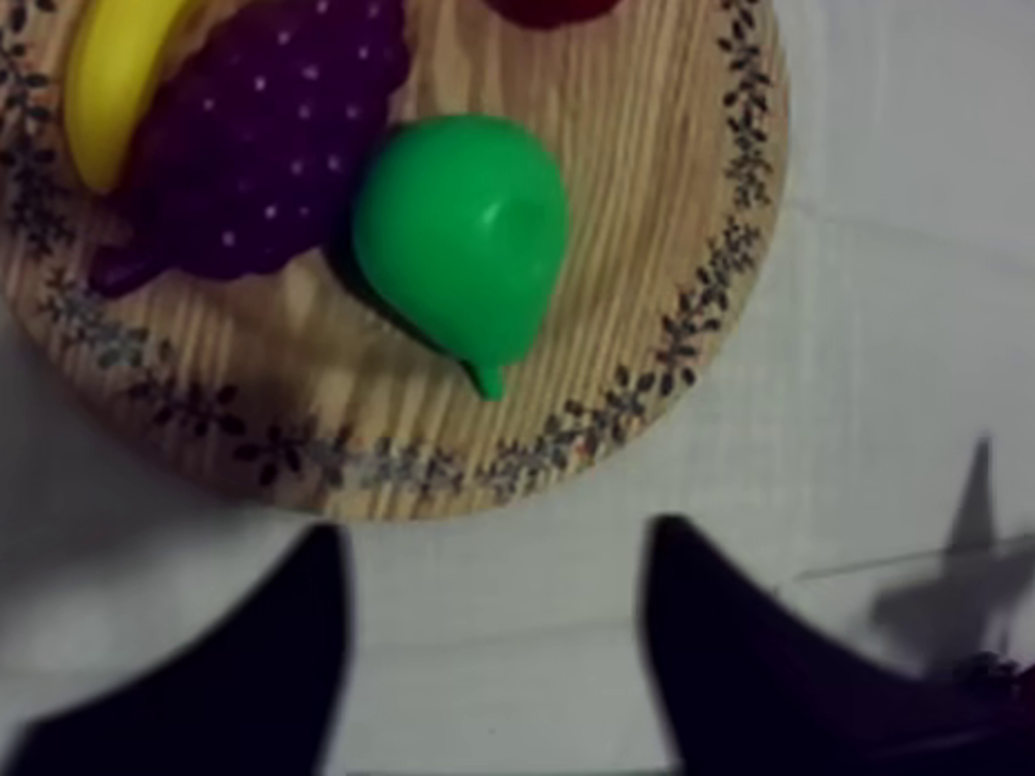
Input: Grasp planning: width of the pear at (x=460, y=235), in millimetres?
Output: 68 millimetres
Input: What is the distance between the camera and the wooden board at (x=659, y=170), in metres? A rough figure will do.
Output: 0.34 metres
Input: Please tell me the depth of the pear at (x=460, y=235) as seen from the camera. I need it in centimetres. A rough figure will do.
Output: 25 centimetres
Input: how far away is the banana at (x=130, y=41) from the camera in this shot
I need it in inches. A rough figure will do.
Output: 9 inches
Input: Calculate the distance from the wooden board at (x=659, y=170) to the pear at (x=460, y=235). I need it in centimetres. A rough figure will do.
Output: 12 centimetres
